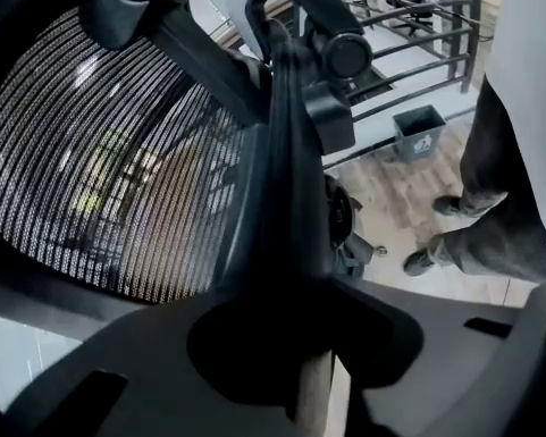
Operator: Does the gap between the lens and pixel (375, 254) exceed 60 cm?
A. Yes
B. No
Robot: A
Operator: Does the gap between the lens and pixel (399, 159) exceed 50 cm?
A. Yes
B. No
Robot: A
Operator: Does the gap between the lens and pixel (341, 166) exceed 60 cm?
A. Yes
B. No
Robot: A
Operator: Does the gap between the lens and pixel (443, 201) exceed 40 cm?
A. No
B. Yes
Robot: B
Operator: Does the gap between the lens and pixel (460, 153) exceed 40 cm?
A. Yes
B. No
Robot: A
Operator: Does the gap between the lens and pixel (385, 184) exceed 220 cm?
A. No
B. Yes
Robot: A
